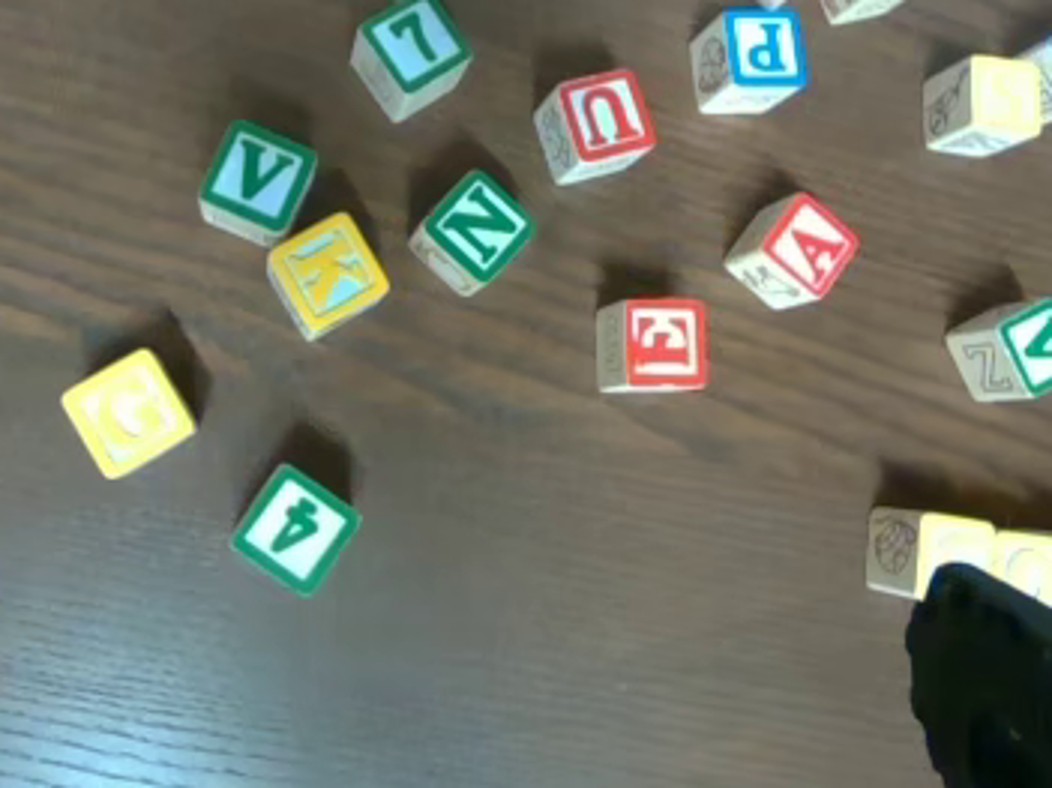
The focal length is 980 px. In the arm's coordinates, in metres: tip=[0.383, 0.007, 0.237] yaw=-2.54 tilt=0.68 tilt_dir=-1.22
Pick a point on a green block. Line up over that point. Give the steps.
Green block: pixel (298, 528)
Going straight down, the gripper lands at: (296, 519)
Gap right in the image: about 0.001 m
Gap up in the image: about -0.003 m
Image right, in the arm's axes = (cos(yaw), sin(yaw)) = (cos(-2.54), sin(-2.54)) = (-0.824, -0.566)
Image up, in the arm's axes = (-sin(yaw), cos(yaw)) = (0.566, -0.824)
Move = gap right * image right + gap up * image up = 0.001 * (-0.824, -0.566) + (-0.003) * (0.566, -0.824) = (-0.003, 0.002) m
Goal = tip + move = (0.383, 0.007) + (-0.003, 0.002) = (0.380, 0.009) m
Length of the move = sqrt((-0.003)^2 + 0.002^2) = 0.004 m
Lined up before moving (within 0.02 m)? 0.004 < 0.02, so yes
